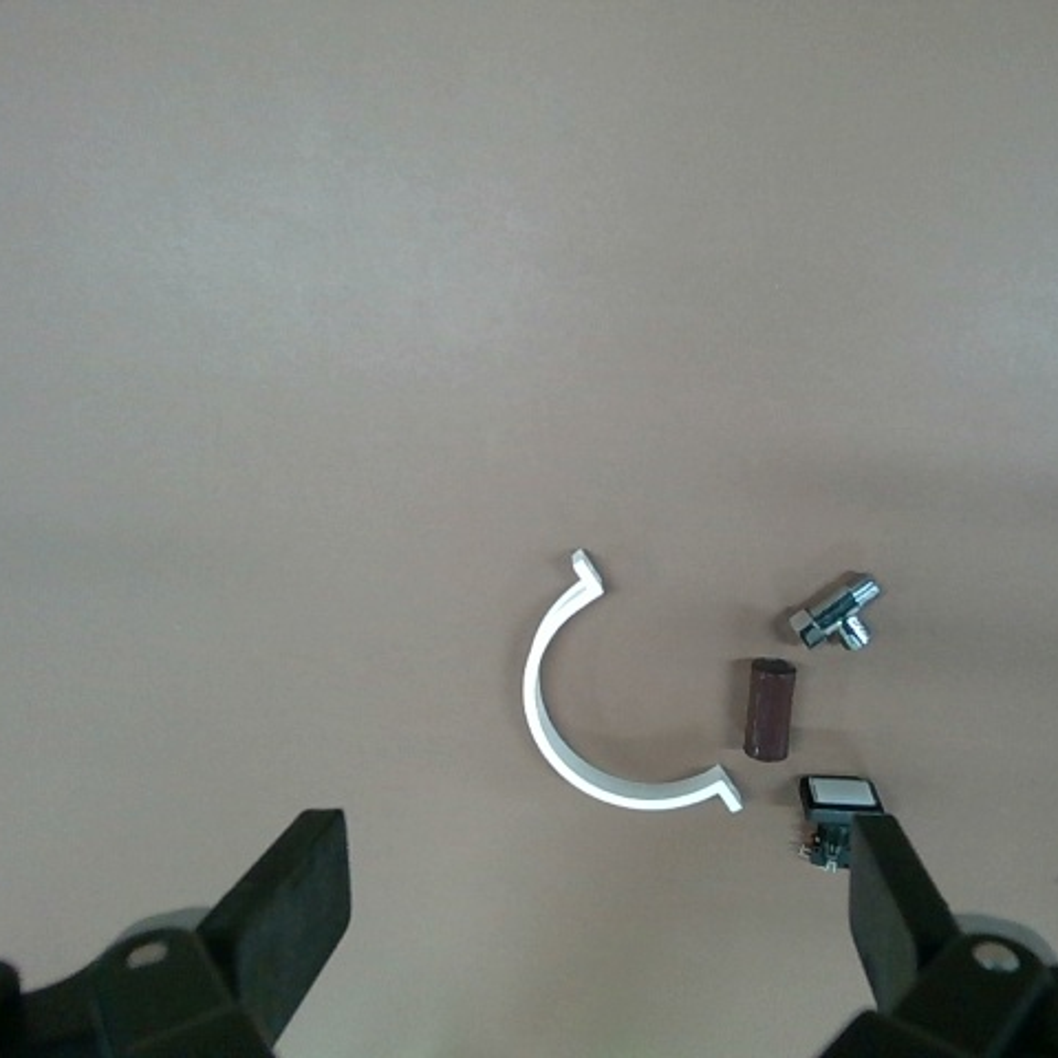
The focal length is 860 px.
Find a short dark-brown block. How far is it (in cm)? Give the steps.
Position in the image: (765, 710)
Edge pixels: (764, 761), (774, 660)
Apparent span = √((774 − 764)² + (761 − 660)²) = 101 px
True span ≈ 6.6 cm
Distance from the camera = focal length × true span / apparent span = 860 × 6.6 / 101 = 56.2 cm
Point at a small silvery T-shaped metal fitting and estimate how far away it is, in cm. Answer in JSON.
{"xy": [840, 616], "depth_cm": 53.9}
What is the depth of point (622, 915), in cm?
59.9
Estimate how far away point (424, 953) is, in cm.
60.2
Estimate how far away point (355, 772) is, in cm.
57.3
